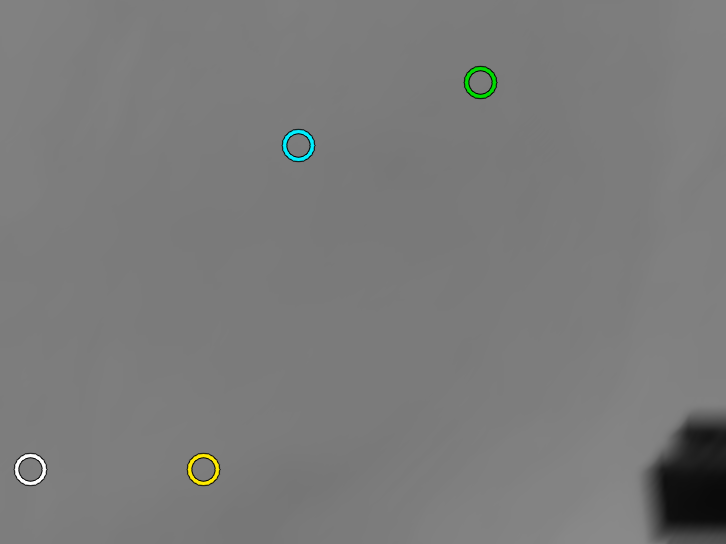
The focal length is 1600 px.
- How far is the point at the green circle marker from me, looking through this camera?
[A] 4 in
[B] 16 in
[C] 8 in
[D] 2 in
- B
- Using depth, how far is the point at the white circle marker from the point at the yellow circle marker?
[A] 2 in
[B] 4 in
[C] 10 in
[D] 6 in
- A
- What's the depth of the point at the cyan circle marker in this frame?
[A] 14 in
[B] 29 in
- A
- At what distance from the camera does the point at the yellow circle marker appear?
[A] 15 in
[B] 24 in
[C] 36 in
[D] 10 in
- A
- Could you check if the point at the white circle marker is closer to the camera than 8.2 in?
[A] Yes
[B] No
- B
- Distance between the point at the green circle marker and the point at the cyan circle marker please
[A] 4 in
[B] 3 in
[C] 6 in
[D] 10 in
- B
